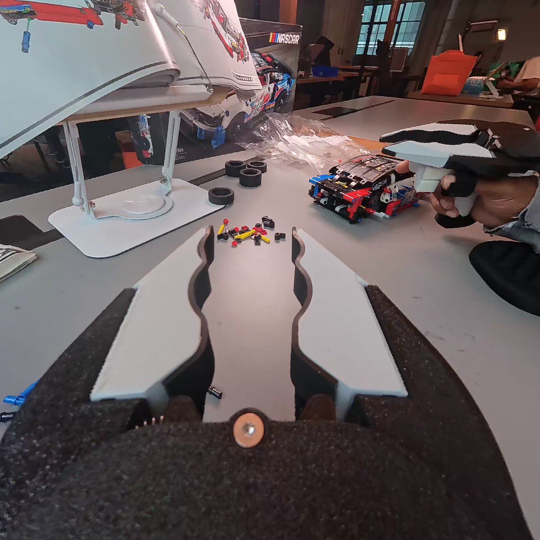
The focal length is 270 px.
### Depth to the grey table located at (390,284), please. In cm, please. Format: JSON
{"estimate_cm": 30.8}

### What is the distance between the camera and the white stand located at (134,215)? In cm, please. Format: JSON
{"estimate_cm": 38.1}

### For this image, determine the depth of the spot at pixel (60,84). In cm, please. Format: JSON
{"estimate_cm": 20.5}

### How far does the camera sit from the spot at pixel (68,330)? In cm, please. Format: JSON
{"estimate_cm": 23.3}

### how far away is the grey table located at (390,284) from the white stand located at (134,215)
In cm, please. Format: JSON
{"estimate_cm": 35.4}

